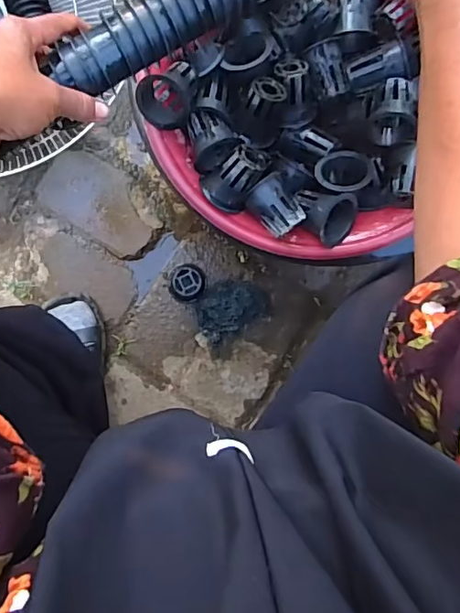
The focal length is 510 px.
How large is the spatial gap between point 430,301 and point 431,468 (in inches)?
3.52

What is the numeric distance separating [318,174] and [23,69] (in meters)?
0.291

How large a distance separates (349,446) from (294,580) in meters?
0.101

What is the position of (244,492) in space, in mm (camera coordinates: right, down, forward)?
(6, 100, 284)

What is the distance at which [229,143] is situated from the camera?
476mm

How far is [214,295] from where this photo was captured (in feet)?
2.217

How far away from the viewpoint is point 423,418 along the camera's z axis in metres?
0.295

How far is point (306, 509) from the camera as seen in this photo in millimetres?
286

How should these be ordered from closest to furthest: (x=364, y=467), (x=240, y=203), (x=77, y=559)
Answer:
(x=77, y=559) → (x=364, y=467) → (x=240, y=203)

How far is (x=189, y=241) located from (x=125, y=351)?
6.85 inches

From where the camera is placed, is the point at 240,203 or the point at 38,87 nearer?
the point at 38,87

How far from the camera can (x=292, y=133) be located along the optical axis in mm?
520

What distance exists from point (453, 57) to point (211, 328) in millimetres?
449

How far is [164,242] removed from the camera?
2.280 ft

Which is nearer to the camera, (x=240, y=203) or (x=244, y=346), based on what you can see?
(x=240, y=203)

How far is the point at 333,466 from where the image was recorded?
0.929 feet

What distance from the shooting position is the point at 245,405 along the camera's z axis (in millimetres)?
712

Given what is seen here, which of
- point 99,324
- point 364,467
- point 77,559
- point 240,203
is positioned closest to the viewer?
point 77,559

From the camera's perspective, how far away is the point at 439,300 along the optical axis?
0.289 metres

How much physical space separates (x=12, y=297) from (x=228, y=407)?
32.9 cm

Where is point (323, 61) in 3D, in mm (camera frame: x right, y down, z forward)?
(88, -239, 496)

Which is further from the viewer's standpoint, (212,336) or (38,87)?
(212,336)

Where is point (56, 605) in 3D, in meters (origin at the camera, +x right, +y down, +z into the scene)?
(-0.071, 0.120, 0.208)
